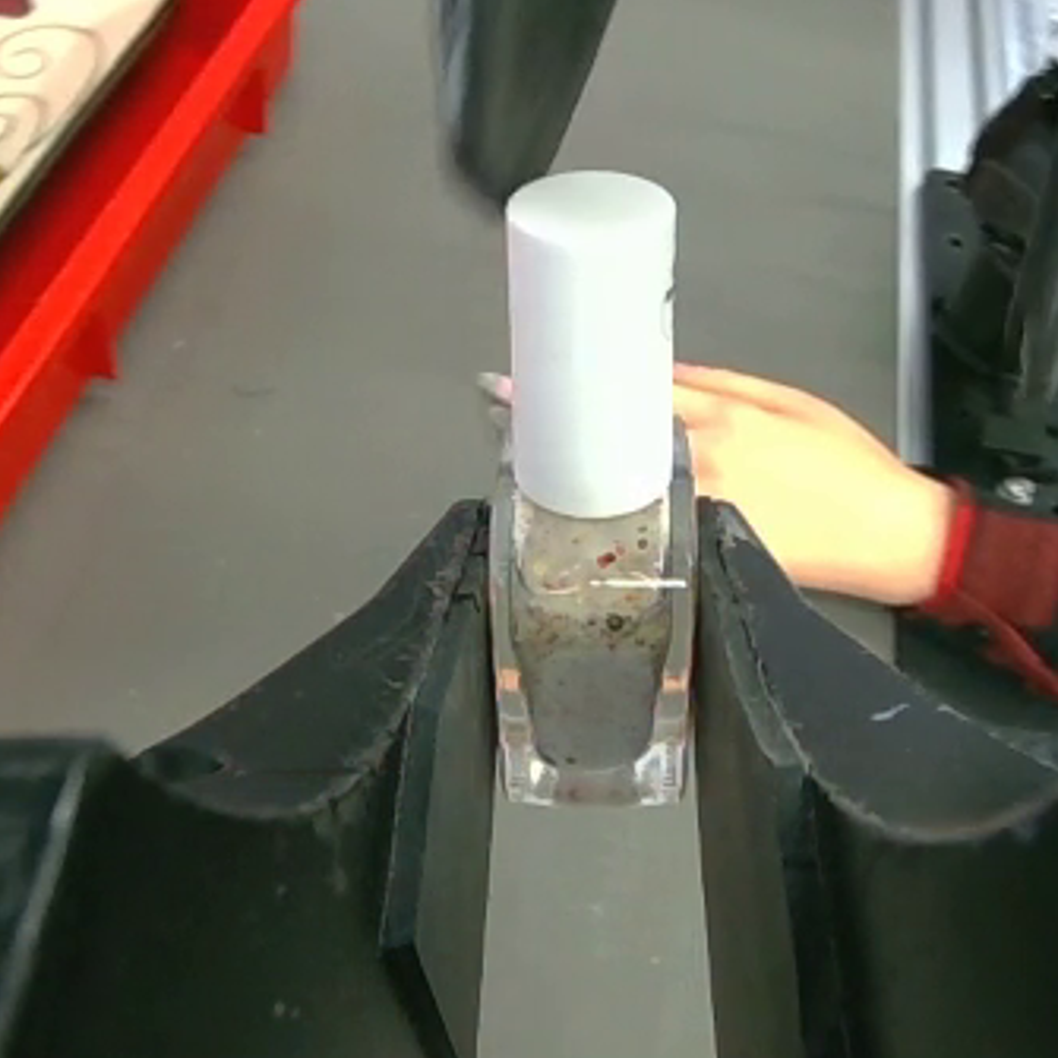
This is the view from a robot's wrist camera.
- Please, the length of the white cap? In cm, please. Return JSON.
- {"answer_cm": 3.3}
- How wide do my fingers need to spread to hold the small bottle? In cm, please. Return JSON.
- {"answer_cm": 1.9}
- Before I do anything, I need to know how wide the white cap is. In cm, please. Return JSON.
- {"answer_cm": 1.5}
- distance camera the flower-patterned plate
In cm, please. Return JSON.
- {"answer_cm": 55.0}
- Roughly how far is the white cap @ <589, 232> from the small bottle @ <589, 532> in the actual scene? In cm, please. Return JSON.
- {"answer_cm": 3.1}
